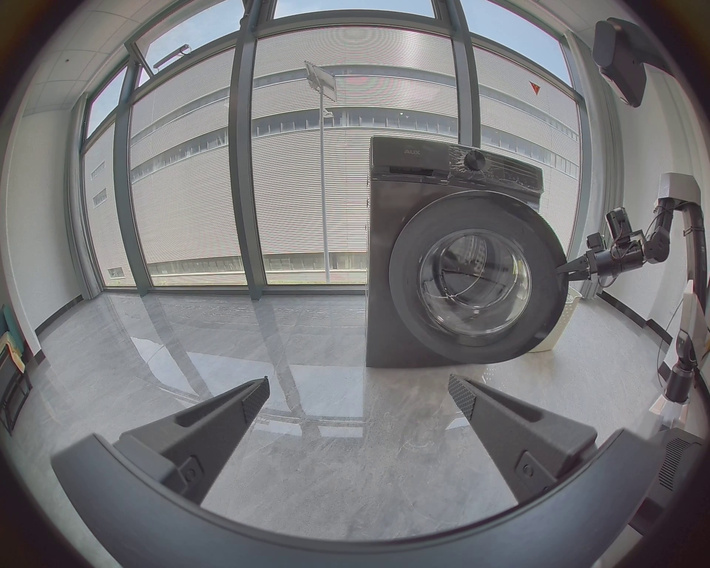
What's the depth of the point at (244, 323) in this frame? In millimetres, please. 1067 mm from the camera.
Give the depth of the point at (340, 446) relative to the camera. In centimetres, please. The camera is 48.0 cm from the point at (340, 446).
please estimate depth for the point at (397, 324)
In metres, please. Somewhere near 0.665 m.
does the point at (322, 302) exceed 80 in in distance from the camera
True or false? false
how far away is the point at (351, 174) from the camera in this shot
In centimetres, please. It's roughly 112.6 cm from the lens.
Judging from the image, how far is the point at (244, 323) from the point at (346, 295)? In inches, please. approx 28.3 in
